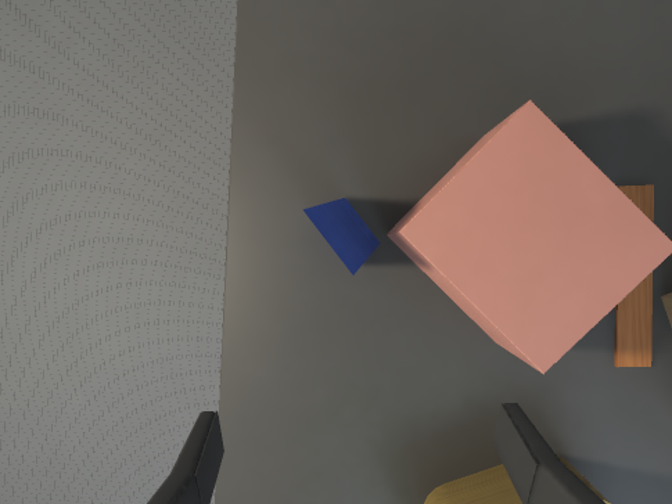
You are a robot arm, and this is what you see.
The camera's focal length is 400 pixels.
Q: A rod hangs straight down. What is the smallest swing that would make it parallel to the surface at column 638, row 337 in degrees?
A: roughly 90°
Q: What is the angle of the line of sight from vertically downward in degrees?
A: roughly 2°
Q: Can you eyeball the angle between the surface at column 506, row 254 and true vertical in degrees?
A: roughly 90°
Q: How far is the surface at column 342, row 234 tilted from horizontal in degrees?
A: roughly 74°
